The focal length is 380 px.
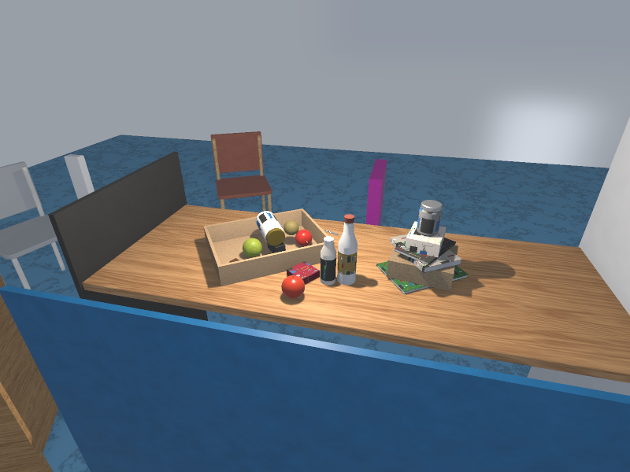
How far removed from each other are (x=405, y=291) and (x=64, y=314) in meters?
0.946

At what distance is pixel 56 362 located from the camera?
3.545 feet

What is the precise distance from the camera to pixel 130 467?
4.227ft

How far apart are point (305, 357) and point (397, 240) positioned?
0.591 metres

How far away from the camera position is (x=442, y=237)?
117.7 cm

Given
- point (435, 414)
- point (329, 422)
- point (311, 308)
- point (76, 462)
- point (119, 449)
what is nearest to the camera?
point (435, 414)

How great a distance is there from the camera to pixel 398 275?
1207 mm

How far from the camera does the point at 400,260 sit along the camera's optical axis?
1193 millimetres

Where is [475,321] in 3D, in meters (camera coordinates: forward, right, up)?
(1.059, 0.452, -0.241)

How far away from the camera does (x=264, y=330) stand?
231.0cm

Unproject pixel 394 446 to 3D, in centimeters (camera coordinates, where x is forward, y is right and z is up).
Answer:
(89.7, 19.1, -50.3)

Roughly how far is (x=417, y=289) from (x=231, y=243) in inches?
27.81

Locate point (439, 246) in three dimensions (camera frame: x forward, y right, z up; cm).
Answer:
(113.6, 37.7, -3.2)

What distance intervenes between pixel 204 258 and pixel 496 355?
3.186 ft

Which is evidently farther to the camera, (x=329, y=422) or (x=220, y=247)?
(x=220, y=247)

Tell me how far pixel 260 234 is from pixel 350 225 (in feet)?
1.630

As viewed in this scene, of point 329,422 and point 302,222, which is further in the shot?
point 302,222

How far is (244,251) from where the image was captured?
1319 millimetres

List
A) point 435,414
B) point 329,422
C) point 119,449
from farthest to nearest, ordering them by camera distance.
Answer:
point 119,449, point 329,422, point 435,414

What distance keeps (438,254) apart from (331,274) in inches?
13.08

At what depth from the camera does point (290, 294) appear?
43.87 inches

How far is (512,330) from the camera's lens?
102.9 centimetres
